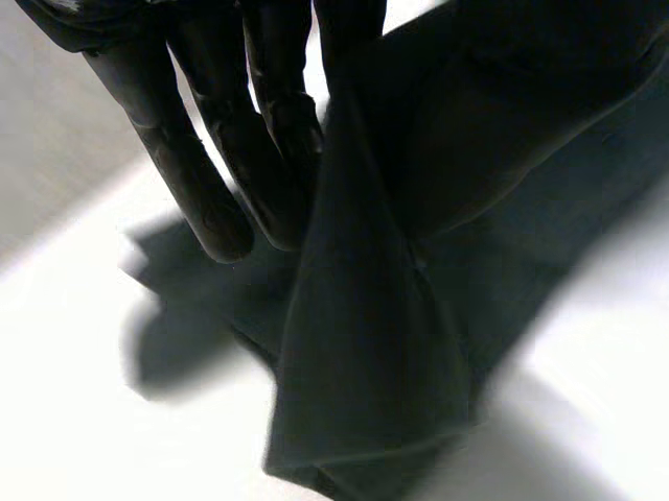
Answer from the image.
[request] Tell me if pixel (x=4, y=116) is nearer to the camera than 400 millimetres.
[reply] no
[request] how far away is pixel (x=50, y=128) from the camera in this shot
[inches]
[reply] 24.3 inches
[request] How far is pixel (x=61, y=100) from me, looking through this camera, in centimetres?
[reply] 61.2 centimetres
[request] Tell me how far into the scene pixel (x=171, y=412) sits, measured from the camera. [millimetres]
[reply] 249 millimetres
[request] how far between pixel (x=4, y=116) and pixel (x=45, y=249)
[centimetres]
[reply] 20.0 centimetres
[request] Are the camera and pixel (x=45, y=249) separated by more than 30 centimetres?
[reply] yes
